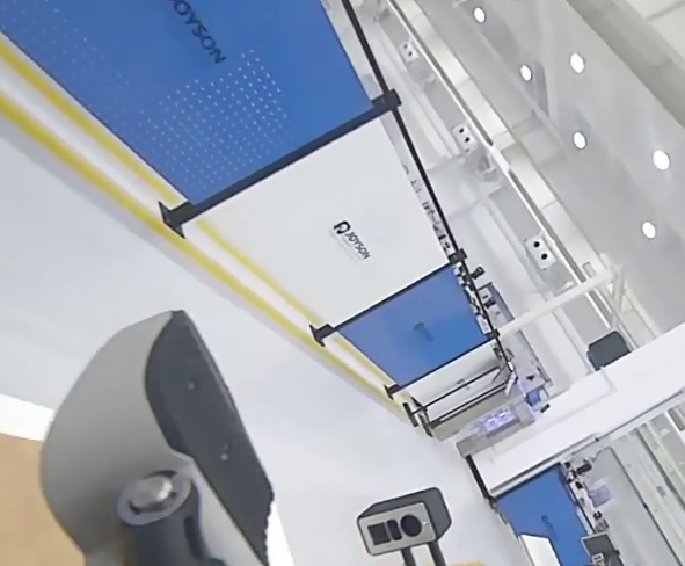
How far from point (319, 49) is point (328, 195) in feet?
2.450

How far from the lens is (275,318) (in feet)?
10.708

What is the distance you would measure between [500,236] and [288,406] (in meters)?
5.717

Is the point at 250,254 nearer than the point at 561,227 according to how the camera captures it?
Yes

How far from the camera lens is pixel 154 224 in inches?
100.09

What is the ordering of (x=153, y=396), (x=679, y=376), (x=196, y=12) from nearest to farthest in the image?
(x=153, y=396)
(x=196, y=12)
(x=679, y=376)

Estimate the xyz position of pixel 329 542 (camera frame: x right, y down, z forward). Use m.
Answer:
(-0.067, 1.137, 2.413)

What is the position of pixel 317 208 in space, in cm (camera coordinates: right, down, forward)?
(-11.7, -37.1, 288.6)

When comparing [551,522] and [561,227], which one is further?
[561,227]

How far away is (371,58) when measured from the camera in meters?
2.341

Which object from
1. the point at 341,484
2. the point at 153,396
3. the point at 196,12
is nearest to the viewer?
the point at 153,396

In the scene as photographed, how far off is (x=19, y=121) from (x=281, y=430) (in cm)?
151.1

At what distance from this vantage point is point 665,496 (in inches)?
259.71

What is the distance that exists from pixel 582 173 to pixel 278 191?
682.9 centimetres

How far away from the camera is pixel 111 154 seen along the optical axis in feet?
7.912

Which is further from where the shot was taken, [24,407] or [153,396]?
[24,407]

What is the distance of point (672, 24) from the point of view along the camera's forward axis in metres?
6.090

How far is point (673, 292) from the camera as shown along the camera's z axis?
23.296 ft

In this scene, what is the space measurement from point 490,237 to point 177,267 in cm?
600.2

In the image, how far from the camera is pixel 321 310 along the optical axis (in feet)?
11.666

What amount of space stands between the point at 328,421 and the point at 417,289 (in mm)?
1069

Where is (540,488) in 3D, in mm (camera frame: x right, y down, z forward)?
(2310, 2454, 6118)

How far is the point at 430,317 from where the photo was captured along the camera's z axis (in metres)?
3.972
